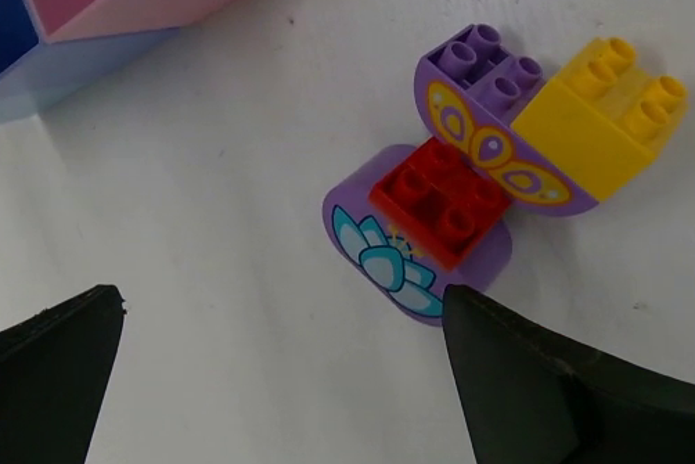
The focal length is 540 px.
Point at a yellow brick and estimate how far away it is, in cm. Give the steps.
Position in the image: (604, 117)
Endpoints: (558, 74), (656, 157)
Apparent size = √((656 − 558)² + (157 − 74)²) = 128 px
True size ≈ 3.1 cm
Distance from the camera = focal length × true size ÷ apparent size = 540 × 3.1 ÷ 128 = 13.1 cm
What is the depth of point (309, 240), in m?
0.249
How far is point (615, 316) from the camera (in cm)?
18.6
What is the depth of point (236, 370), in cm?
31.6
